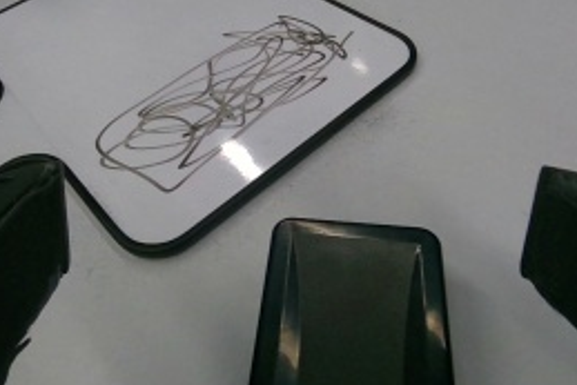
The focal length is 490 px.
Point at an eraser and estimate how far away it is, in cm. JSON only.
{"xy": [353, 314], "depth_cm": 12.7}
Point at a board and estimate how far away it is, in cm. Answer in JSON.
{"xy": [141, 65], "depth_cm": 24.1}
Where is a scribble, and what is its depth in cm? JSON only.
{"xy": [223, 103], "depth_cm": 21.5}
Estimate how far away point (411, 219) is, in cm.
17.2
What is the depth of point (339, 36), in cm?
23.8
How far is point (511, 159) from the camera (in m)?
0.184
